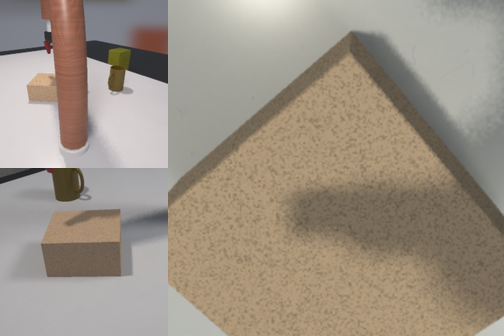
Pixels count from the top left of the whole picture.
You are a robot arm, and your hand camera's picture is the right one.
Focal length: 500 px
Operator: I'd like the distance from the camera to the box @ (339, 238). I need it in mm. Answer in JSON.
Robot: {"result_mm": 218}
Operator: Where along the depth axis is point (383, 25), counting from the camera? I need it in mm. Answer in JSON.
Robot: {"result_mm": 257}
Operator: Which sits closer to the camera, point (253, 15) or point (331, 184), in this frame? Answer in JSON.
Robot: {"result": "point (331, 184)"}
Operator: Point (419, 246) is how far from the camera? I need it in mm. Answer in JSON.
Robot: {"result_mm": 218}
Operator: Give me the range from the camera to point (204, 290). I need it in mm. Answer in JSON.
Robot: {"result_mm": 231}
